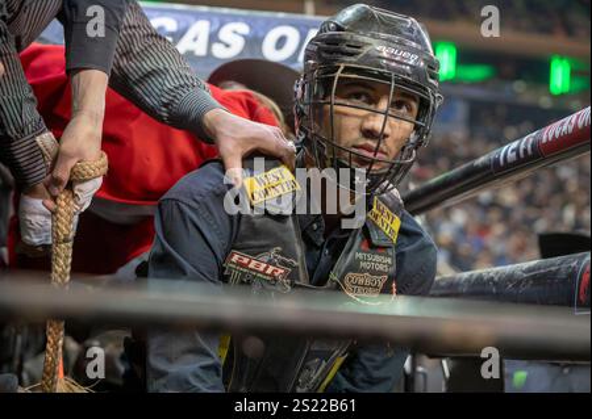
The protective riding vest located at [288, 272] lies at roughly 2.93 m from the camera.
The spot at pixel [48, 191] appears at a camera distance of 2.96 m.
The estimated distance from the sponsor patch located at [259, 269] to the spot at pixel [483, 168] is 0.77 m.
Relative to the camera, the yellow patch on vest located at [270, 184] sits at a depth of 2.93 m.
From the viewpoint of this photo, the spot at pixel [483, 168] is 3.43 m away.
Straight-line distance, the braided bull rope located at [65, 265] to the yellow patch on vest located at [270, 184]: 0.45 m.
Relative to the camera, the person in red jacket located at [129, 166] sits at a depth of 3.53 m.
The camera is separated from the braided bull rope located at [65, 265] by 2.83 m.
